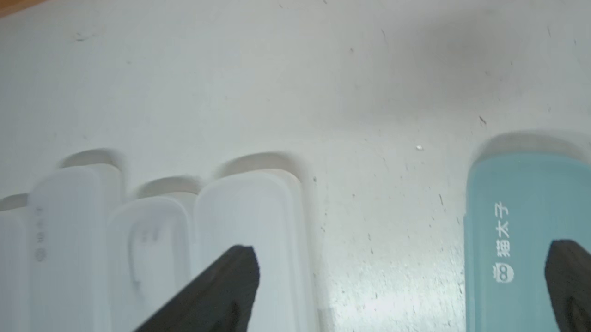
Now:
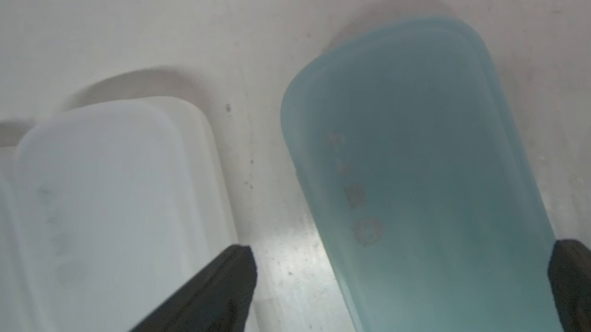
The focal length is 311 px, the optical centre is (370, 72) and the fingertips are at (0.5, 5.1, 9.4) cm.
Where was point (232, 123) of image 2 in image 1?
[316, 189]
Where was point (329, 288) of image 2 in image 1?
[367, 305]
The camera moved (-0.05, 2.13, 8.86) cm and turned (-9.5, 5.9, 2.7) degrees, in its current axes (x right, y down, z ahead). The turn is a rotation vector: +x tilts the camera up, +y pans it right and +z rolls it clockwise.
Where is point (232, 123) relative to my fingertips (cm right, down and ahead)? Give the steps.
In image 1: (316, 189)
Lens distortion: small
With the camera's turn undone = (316, 189) rotated by (9.5, -5.9, -2.7) degrees = (290, 138)
Disparity in x = 290 − 232 = 58 px
Pixels from centre = 290 − 370 = -80 px
Depth = (focal length × move right − pixels from centre × move ahead) ÷ disparity = (311 × (-0.05) − (-80) × 8.86) ÷ 58 = (-15.55 − (-708.8)) ÷ 58 = 693.25 ÷ 58 = 12.0 cm
Right of the camera ≈ -5.3 cm
Down from the camera ≈ 1.8 cm
Offset = (right, down, depth) − fingertips = (-5.3, 1.8, 12.0) − (0.5, 5.1, 9.4) = (-5.8, -3.3, 2.6) cm
Between the fingers? no
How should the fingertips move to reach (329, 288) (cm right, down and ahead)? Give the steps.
In image 1: (367, 305)
Lens distortion: small, but non-square pixels can throw off triangulation
Depth by eye ≈ 12.5 cm
Right of the camera ≈ -1.7 cm
Down from the camera ≈ 8.1 cm
Offset = (right, down, depth) − fingertips = (-1.7, 8.1, 12.5) − (0.5, 5.1, 9.4) = (-2.2, 3.0, 3.1) cm
Between the fingers? no
